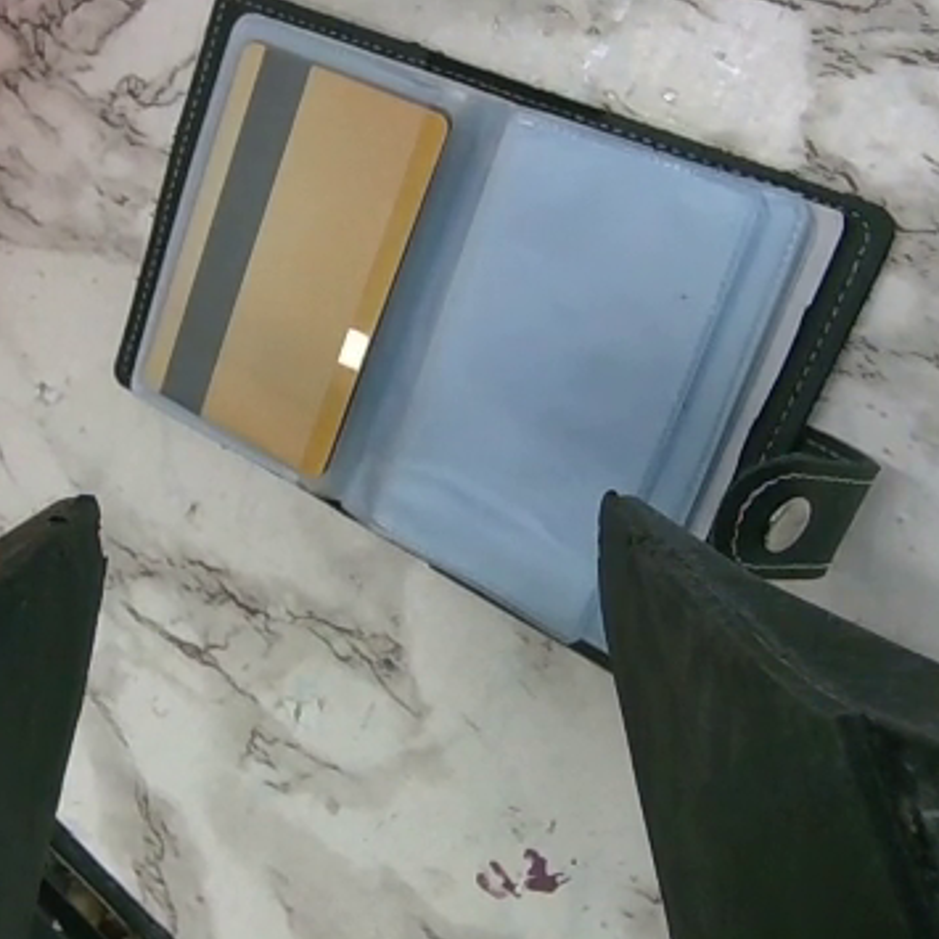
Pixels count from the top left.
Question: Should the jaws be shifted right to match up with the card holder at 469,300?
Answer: Yes.

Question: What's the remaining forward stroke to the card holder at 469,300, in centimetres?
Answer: Approx. 7.1 cm.

